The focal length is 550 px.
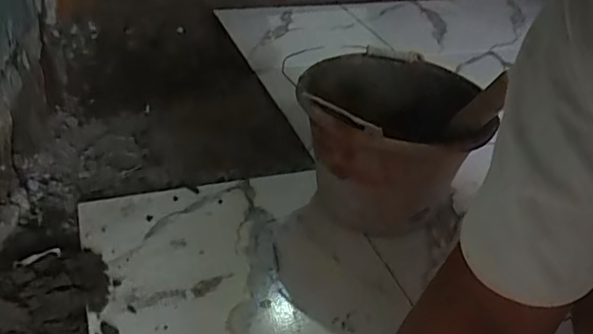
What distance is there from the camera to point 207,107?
1.215 m

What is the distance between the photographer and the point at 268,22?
1554mm

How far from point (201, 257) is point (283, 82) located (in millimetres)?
648

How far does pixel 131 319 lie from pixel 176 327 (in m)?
0.056

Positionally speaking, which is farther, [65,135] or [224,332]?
[65,135]

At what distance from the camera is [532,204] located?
304 mm

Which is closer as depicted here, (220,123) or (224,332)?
(224,332)

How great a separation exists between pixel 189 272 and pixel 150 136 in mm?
431

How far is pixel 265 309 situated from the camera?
0.706 meters

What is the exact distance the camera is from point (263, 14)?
1594 mm

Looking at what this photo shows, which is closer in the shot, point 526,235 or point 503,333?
point 526,235

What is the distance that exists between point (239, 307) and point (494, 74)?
3.446ft

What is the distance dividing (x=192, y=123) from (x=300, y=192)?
1.221 feet

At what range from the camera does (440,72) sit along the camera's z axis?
2.874 ft

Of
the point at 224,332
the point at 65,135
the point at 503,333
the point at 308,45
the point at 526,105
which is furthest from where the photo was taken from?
the point at 308,45

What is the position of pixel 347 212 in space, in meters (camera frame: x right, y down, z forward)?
(0.076, 0.068, 0.819)

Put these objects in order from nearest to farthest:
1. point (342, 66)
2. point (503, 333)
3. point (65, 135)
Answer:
point (503, 333)
point (342, 66)
point (65, 135)

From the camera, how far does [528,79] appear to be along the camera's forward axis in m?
0.294

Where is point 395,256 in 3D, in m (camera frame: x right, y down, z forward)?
(0.149, 0.134, 0.823)

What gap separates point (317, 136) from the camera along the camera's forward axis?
79.3 cm

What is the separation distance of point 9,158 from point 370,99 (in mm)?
587

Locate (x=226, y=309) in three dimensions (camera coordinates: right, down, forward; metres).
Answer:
(-0.088, 0.179, 0.692)

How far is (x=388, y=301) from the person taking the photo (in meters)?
0.742
